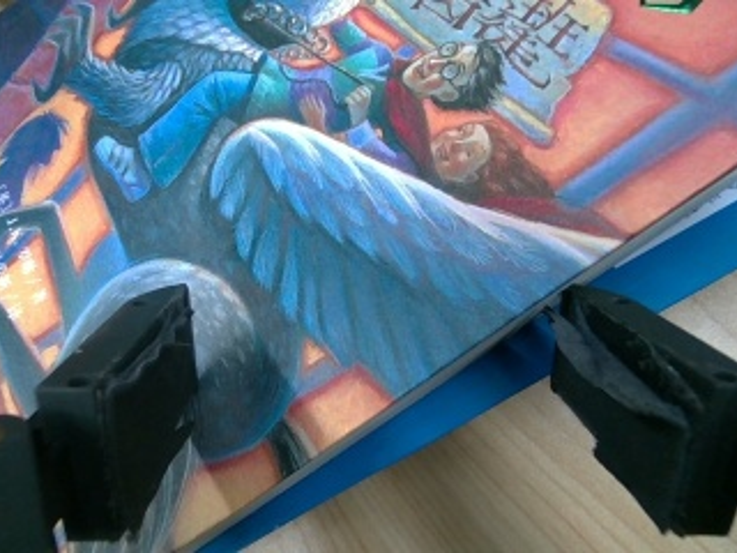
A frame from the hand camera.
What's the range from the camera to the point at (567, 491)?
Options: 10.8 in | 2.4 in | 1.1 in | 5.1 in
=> 5.1 in
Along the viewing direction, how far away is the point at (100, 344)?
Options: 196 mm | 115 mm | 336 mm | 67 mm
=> 67 mm
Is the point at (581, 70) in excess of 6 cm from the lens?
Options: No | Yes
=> Yes
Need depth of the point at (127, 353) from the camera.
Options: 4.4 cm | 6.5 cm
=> 6.5 cm
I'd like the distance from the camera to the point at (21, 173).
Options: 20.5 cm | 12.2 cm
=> 12.2 cm
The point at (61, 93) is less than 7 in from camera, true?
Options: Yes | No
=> Yes
